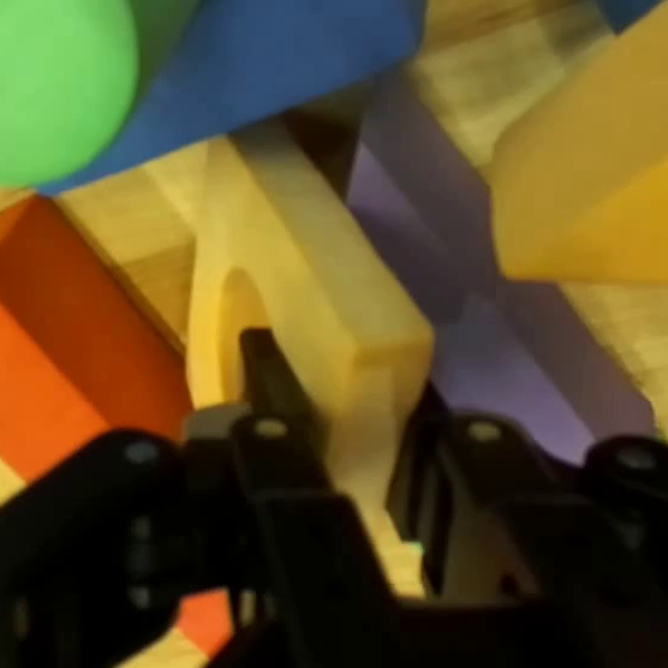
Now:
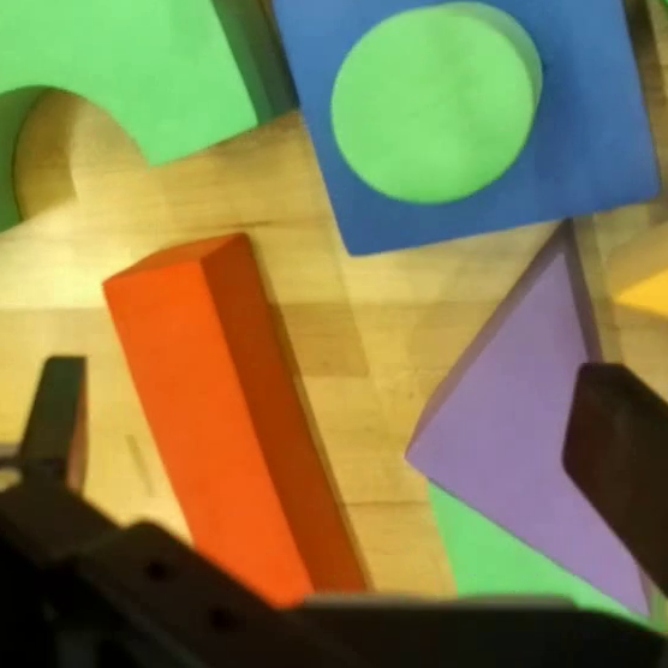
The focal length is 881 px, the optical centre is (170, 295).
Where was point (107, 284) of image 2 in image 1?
out of view
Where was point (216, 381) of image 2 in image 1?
[61, 405]
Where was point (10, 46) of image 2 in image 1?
out of view
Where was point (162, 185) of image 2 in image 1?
out of view
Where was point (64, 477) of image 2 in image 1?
on the gripper
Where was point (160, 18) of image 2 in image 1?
out of view
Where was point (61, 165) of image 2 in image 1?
out of view
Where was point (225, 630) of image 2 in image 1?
on the gripper
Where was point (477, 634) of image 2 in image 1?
on the gripper
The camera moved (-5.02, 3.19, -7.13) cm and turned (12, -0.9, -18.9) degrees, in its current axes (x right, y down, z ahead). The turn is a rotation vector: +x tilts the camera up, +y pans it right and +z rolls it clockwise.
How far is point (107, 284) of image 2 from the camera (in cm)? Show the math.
Same point in image 1: out of view, so can't triangulate
Depth ≈ 27.4 cm
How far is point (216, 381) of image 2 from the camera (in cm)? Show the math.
Same point in image 1: (61, 405)
Lens distortion: small
Corrected for the turn = (61, 405) rotated by (-12, 0.9, 18.9) degrees = (8, 555)
Parallax in x = 8 - 216 = -208 px
Pixels from centre = 8 - 170 = -162 px
Depth = (focal length * move right - pixels from centre * move ahead) / parallax = (881 * (-5.02) - (-162) * (-7.13)) / (-208) = (-4422.62 - 1155.06) / (-208) = -5577.68 / (-208) = 26.8 cm
